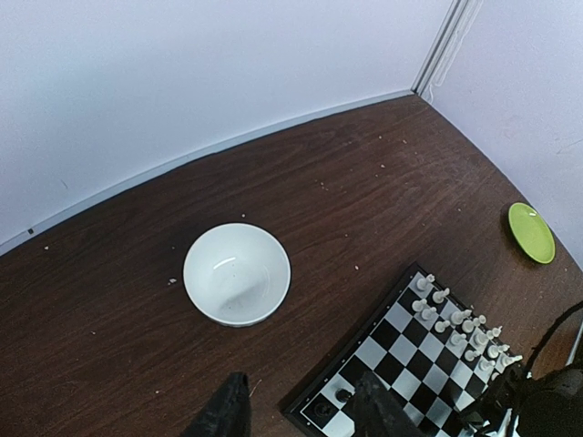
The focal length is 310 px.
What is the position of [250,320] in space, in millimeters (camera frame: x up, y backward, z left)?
(-95, -301, 51)

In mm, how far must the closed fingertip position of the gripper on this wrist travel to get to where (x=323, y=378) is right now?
262

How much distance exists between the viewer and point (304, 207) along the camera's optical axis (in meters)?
0.470

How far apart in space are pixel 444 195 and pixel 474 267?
0.506ft

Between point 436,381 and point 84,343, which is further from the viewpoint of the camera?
point 436,381

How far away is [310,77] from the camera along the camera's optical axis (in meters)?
0.538

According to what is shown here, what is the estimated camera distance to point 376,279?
425 mm

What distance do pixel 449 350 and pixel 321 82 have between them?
0.526m

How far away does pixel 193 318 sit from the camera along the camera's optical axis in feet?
1.148

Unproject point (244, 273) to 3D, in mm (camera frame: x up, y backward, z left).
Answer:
(-56, -372, 68)

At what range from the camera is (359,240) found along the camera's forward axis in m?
0.455

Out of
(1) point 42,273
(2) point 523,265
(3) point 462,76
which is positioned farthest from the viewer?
(3) point 462,76

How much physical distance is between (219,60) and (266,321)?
37.1cm

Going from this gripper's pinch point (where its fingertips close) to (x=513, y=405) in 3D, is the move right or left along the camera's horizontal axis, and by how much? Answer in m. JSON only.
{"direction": "right", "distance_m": 0.221}

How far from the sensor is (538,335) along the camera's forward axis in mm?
419

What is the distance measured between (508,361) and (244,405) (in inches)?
18.03

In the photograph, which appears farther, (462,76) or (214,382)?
(462,76)

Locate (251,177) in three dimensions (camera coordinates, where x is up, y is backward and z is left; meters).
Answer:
(0.081, -0.484, 0.077)

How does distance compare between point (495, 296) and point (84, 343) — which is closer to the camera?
point (84, 343)

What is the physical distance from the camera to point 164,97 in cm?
38.7

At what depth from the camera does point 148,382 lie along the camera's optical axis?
0.972ft

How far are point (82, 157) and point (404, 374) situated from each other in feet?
1.745

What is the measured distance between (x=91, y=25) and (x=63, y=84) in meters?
0.079

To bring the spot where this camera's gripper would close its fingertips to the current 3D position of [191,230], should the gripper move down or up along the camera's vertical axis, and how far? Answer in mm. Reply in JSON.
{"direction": "up", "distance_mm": 49}

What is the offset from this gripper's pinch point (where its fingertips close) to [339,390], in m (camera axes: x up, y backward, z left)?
(-0.134, -0.226, -0.045)

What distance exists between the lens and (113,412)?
26.6 centimetres

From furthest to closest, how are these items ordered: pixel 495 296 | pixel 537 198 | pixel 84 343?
pixel 537 198, pixel 495 296, pixel 84 343
